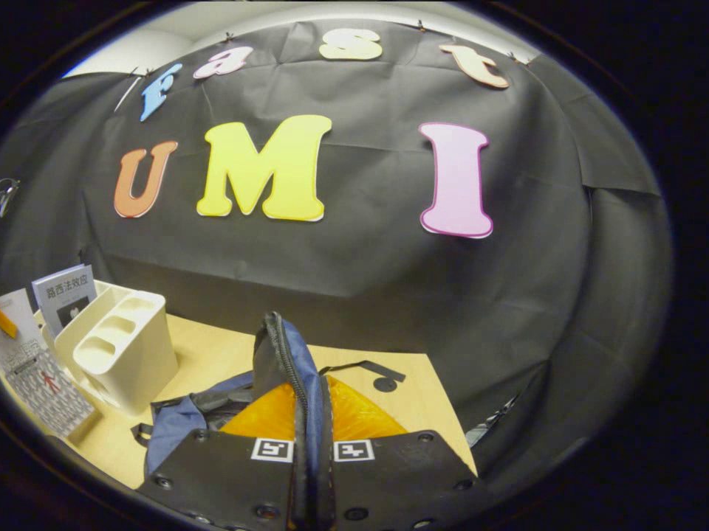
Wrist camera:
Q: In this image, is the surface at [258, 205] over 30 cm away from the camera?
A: yep
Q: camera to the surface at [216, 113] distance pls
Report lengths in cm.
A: 48.5 cm
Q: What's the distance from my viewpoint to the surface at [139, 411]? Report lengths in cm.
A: 22.6 cm
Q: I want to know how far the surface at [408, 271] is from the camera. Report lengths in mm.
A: 505 mm
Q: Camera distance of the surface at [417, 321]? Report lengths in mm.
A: 563 mm
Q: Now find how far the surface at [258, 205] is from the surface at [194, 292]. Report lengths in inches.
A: 13.1 in
